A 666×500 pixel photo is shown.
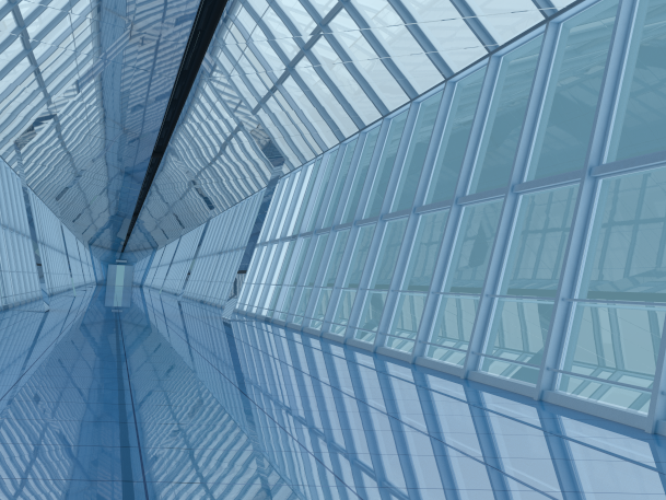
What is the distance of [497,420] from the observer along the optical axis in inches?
321

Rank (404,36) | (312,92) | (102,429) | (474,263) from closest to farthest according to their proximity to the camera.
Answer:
(102,429), (404,36), (312,92), (474,263)

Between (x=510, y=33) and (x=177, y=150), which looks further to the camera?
(x=177, y=150)

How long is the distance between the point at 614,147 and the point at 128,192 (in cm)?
1915

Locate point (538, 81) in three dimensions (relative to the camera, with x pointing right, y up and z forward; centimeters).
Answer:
(269, 217, 1225)

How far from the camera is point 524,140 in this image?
479 inches

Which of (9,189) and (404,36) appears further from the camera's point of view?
(9,189)

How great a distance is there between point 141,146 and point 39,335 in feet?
18.5

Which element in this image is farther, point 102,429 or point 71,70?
point 71,70

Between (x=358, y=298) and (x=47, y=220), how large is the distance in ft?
94.4

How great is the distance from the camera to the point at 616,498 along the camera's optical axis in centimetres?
535

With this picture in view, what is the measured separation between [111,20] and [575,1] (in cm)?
573

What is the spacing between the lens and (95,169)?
26487mm

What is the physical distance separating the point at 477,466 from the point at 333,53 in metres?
7.29

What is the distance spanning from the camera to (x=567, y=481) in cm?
571

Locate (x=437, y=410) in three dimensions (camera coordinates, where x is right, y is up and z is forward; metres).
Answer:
(0.86, -1.26, 8.57)

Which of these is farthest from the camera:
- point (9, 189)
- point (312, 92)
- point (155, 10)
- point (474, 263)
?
point (474, 263)

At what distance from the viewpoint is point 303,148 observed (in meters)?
23.9

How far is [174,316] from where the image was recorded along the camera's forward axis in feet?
85.1

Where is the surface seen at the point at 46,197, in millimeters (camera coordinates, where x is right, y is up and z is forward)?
(-13230, 2266, 43083)

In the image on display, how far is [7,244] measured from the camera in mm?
24510

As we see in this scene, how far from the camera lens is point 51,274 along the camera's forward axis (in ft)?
141

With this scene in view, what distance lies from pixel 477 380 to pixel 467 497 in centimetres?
654
